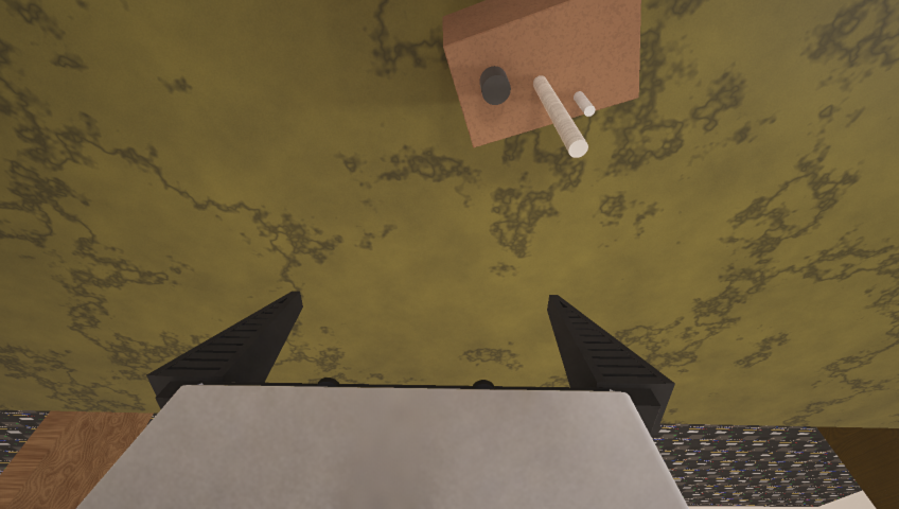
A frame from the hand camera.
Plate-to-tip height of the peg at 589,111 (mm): 17
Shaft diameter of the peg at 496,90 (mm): 12
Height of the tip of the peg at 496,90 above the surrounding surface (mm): 13
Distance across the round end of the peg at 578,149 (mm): 6
